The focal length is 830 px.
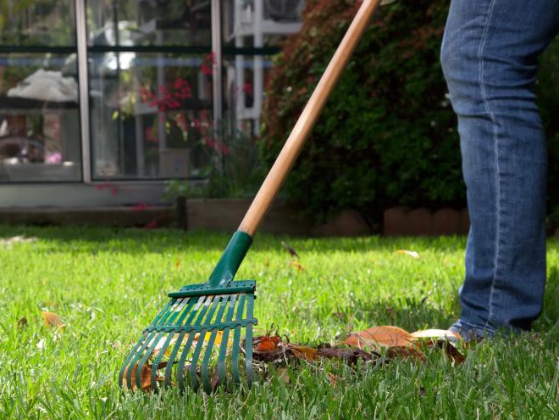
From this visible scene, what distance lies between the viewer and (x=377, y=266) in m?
3.89

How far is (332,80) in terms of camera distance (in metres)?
2.38

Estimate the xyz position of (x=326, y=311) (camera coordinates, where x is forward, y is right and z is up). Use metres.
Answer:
(2.77, 0.16, -0.34)

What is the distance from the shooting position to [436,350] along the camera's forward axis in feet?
6.81

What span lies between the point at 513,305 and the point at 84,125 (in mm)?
6370

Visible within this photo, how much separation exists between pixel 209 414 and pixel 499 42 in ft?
4.24

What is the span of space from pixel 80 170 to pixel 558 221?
180 inches

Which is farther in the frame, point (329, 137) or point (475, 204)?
point (329, 137)

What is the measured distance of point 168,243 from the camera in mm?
5309

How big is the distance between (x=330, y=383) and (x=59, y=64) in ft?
22.4

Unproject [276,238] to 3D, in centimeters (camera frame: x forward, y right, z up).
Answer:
(579, -2, -19)

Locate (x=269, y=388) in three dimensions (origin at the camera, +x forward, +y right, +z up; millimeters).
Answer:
(1782, -21, -381)

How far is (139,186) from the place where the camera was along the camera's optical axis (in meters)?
8.08

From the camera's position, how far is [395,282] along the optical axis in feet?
11.0

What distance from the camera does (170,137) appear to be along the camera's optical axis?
814cm

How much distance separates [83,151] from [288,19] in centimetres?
243

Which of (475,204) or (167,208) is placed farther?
(167,208)

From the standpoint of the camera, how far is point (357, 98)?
5.83 m

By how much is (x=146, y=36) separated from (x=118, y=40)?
0.91 ft

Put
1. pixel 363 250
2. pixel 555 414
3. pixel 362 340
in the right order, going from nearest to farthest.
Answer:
1. pixel 555 414
2. pixel 362 340
3. pixel 363 250

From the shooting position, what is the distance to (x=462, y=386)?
69.3 inches

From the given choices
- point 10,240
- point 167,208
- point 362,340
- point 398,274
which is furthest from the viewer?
point 167,208

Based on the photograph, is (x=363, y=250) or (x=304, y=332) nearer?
(x=304, y=332)
